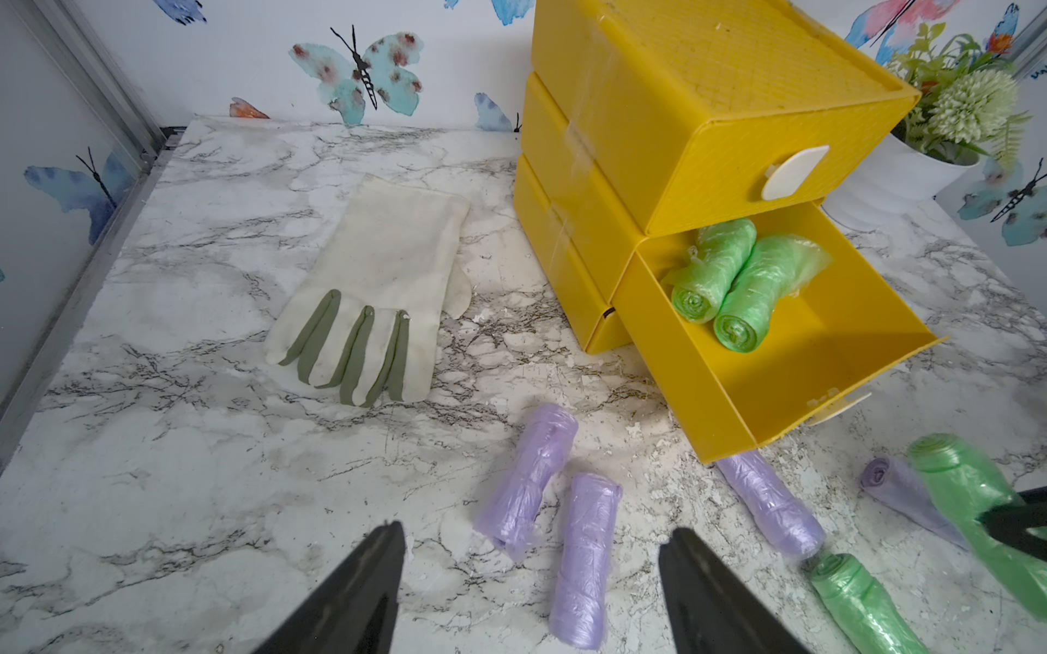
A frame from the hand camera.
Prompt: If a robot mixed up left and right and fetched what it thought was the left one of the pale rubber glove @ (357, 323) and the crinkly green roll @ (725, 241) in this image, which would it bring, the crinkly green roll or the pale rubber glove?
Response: The crinkly green roll

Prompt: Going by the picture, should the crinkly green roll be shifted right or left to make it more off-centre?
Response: Right

